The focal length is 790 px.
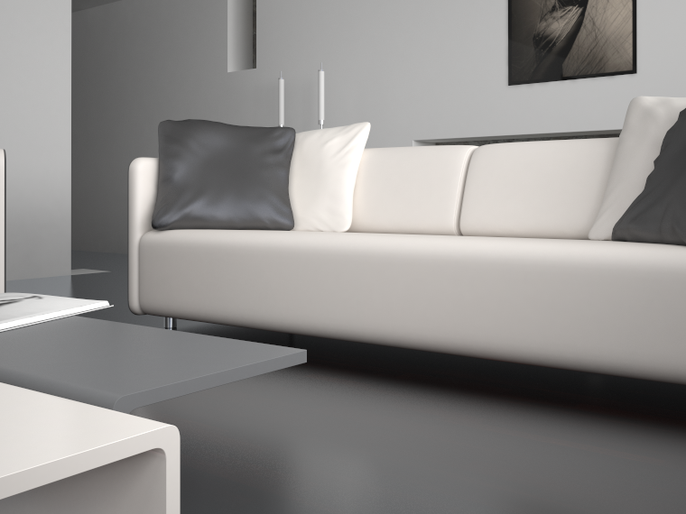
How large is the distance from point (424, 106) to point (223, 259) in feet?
8.77

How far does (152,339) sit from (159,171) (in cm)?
208

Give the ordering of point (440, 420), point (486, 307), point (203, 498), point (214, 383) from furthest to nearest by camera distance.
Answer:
point (486, 307), point (440, 420), point (203, 498), point (214, 383)

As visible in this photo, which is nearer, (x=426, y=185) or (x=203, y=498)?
(x=203, y=498)

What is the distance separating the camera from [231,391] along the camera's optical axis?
6.86ft

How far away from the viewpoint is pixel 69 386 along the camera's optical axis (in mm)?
816

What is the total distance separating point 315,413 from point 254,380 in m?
0.38

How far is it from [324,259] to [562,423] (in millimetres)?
942

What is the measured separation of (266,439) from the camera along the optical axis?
1.69 meters

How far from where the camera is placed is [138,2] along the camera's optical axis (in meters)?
6.74

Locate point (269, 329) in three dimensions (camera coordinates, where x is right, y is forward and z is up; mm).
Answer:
(-246, 2675, -240)

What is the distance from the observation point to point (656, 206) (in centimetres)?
219

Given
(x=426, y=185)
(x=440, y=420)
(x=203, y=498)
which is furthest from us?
(x=426, y=185)

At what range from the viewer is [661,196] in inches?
86.5

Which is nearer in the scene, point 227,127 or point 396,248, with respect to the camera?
point 396,248

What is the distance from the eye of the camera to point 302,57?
565 centimetres

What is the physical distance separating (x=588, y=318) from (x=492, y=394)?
1.01 ft

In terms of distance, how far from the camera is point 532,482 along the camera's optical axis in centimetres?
145

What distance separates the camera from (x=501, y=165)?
2807 mm

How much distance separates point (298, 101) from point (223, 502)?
4613mm

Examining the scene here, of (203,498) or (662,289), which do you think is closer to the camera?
(203,498)

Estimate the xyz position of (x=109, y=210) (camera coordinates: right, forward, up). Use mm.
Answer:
(-2111, 7127, 421)

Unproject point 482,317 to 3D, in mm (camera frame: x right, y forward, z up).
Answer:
(380, 2199, -164)
